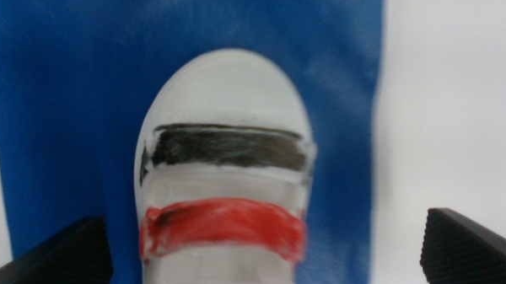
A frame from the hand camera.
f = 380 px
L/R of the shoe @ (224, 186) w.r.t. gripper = Left
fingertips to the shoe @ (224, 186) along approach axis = 0.7 cm
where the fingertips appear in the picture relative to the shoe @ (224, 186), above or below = Below
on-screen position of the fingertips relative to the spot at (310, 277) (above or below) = Above
